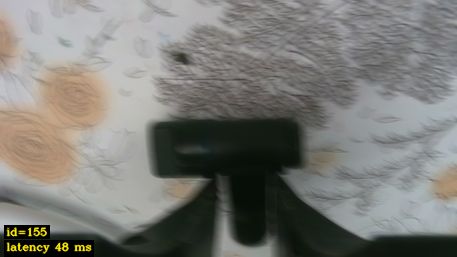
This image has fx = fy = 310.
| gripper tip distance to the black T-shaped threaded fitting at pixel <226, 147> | 30 mm |
